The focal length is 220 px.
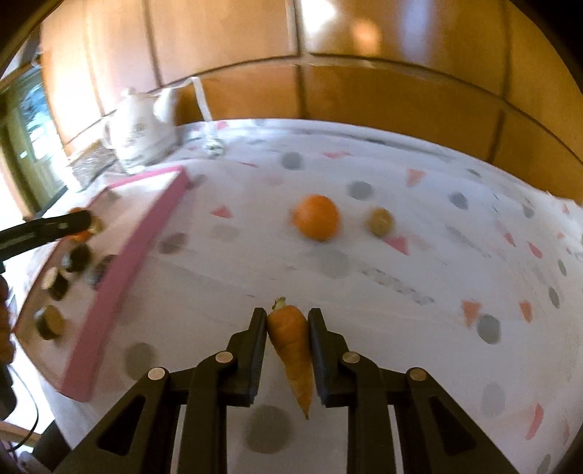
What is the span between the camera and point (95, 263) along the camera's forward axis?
194 millimetres

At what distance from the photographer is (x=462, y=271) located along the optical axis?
0.162 meters

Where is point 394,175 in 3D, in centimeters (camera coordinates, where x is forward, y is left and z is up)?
(24.1, -13.3, 9.7)

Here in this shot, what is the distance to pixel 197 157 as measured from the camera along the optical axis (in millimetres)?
354

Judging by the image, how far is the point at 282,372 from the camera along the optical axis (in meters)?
0.125

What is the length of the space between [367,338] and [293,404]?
6.5 centimetres

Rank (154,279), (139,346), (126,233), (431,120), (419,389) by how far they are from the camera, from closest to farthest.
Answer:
(419,389), (139,346), (154,279), (126,233), (431,120)

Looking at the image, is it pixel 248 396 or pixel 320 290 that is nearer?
pixel 248 396

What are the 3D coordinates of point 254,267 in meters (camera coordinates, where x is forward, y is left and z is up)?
(0.181, 0.026, -0.010)

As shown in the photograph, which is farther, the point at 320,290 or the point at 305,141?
the point at 305,141

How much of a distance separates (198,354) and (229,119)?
1.555ft

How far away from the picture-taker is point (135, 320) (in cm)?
14.8

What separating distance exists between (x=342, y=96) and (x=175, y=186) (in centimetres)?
31.7

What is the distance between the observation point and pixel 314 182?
0.261 m

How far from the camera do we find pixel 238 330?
0.145 m

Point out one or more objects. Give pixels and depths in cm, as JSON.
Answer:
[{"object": "small brownish fruit", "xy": [380, 220], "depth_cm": 18.8}, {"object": "counter", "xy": [419, 255], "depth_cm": 18.0}, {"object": "carrot", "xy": [291, 346], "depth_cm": 10.1}]

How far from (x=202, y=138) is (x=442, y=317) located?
0.525m

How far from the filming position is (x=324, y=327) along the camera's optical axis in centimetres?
9.8
